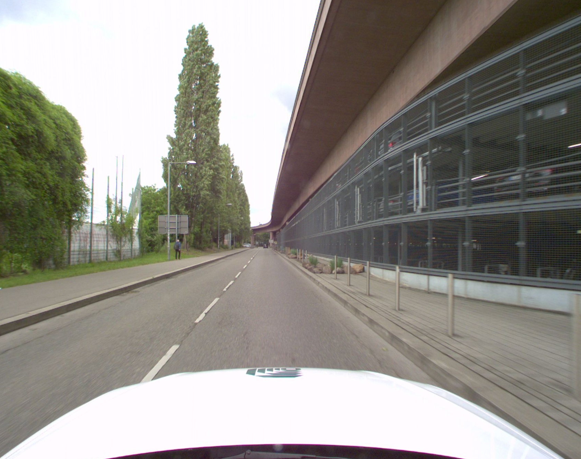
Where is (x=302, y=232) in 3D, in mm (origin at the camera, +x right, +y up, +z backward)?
(1401, -416, -45396)

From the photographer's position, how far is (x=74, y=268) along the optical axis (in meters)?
17.6

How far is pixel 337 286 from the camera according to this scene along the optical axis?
34.6 ft

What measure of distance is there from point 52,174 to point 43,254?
144 inches

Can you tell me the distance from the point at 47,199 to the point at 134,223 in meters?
12.3

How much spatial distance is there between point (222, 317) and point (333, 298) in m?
3.57

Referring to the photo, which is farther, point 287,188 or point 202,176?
point 287,188

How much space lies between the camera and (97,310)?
25.4 ft

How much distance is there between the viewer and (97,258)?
20759 millimetres

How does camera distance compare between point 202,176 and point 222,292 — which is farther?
point 202,176

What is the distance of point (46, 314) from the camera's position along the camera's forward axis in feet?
22.1

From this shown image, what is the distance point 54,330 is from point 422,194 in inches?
433

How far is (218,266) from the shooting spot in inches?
912

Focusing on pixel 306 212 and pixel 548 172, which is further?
pixel 306 212

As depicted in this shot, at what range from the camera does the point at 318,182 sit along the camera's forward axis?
37587 mm

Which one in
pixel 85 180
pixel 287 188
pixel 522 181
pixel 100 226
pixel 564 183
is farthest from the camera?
pixel 287 188

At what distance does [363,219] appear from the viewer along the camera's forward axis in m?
16.6

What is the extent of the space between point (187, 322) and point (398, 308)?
435 cm

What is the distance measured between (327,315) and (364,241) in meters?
9.74

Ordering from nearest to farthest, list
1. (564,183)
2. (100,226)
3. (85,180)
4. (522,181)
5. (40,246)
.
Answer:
(564,183)
(522,181)
(40,246)
(85,180)
(100,226)

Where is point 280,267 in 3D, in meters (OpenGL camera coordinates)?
(-0.73, -2.44, -21.77)

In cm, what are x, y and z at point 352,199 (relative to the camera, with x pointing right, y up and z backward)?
(335, 166, -1892)

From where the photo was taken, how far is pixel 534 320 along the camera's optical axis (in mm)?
6514
